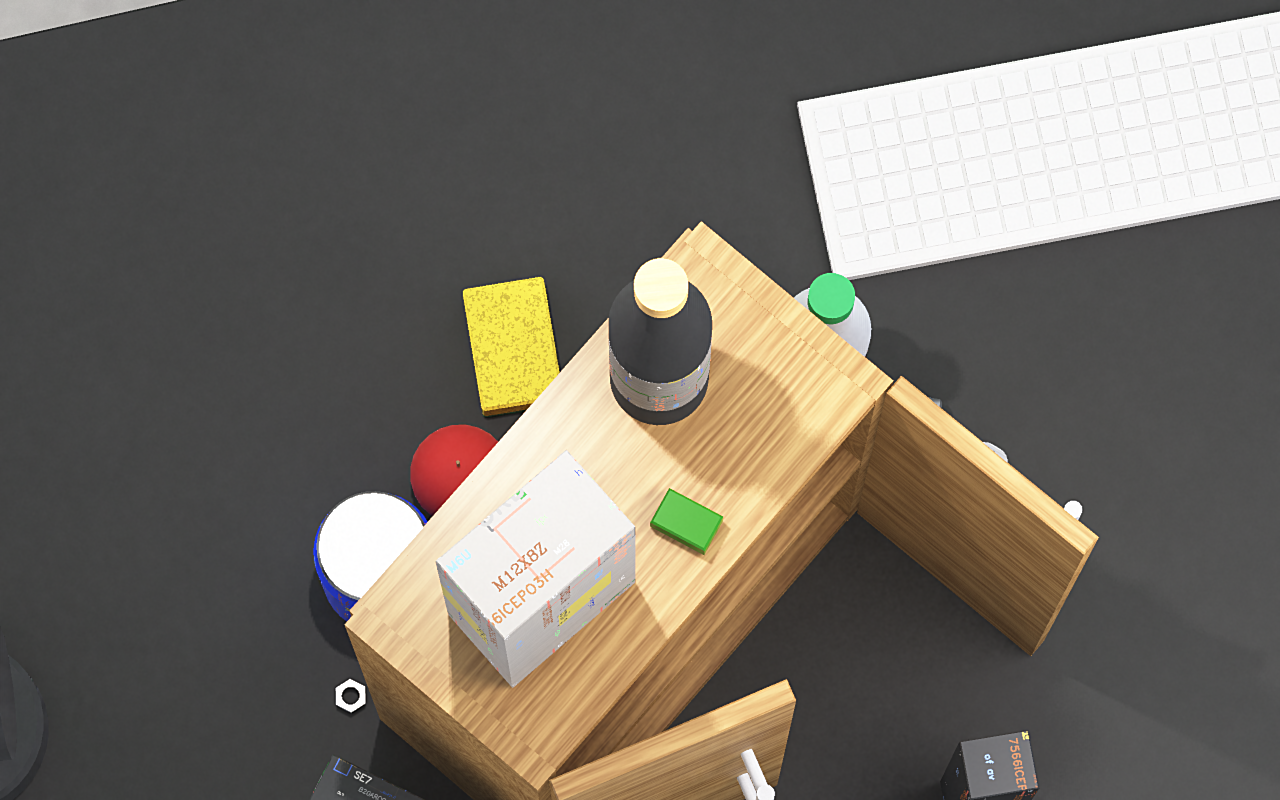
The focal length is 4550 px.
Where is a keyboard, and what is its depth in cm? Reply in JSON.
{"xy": [1047, 147], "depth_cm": 315.9}
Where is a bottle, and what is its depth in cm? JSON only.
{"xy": [659, 345], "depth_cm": 258.3}
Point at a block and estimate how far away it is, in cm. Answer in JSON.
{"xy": [686, 521], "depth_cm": 271.4}
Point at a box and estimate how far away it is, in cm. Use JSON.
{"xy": [539, 568], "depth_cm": 254.6}
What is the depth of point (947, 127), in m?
3.162
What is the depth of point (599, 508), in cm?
255.3
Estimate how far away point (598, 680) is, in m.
2.710
